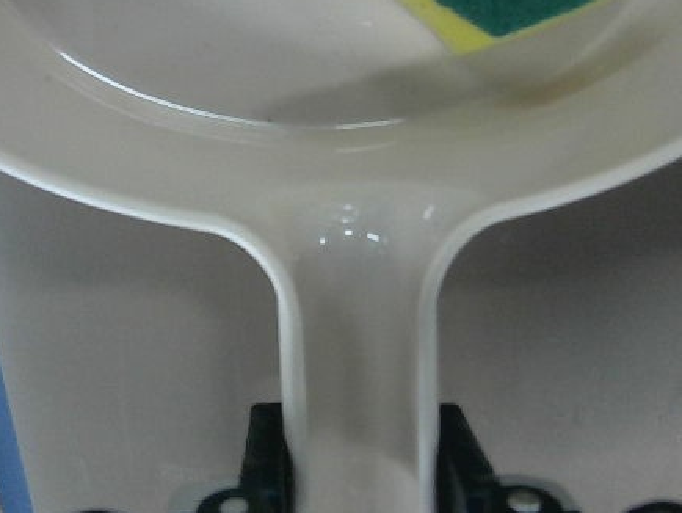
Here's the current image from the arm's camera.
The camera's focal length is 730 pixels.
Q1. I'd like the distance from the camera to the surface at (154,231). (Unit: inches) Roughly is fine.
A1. It's roughly 8 in from the lens.

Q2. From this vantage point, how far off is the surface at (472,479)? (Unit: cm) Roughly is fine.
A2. Roughly 12 cm from the viewpoint.

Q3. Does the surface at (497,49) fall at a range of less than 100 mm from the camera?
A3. no

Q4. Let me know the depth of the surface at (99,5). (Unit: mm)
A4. Looks like 181 mm.

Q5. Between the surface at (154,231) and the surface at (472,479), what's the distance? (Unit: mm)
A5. 118 mm or so.

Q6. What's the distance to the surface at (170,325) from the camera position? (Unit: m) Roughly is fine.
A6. Estimated at 0.21 m.

